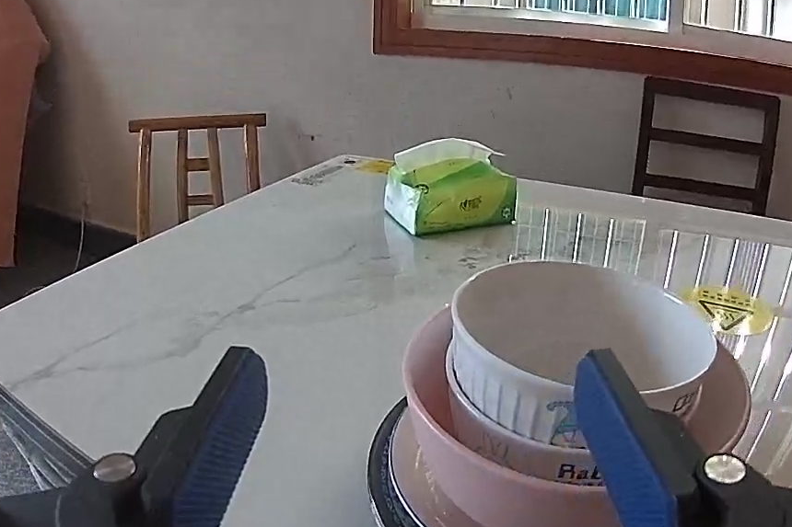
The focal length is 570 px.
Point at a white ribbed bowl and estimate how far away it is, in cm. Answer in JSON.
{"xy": [528, 320], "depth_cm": 26.5}
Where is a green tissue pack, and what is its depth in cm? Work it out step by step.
Position in the image: (440, 183)
Edges: (442, 139), (455, 229)
Size in the image = sqrt((455 - 442)^2 + (229 - 139)^2) = 91 px
Physical size ≈ 11.1 cm
Depth = focal length * physical size / size in the image = 570 * 11.1 / 91 = 69.5 cm
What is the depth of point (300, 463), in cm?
30.1
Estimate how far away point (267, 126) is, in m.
1.64
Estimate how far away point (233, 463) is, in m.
0.09
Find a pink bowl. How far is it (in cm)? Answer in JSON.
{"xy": [528, 507], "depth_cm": 17.5}
